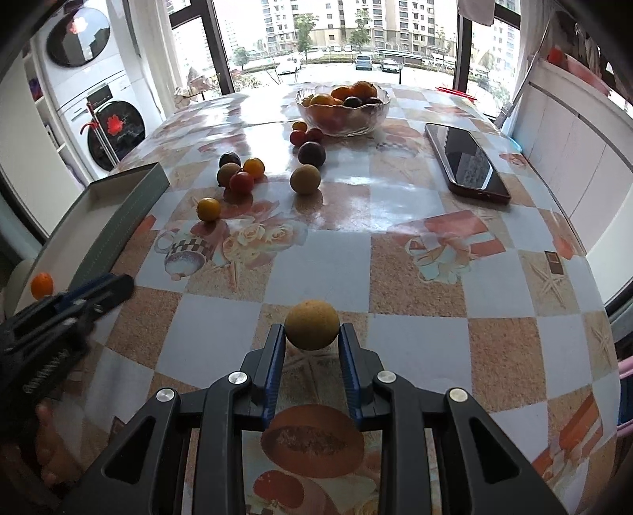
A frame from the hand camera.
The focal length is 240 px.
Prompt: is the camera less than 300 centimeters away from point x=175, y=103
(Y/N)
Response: Y

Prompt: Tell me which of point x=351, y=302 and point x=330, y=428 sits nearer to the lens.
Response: point x=330, y=428

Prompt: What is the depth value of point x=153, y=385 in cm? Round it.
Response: 12 centimeters

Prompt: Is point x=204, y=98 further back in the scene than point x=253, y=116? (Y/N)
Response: Y

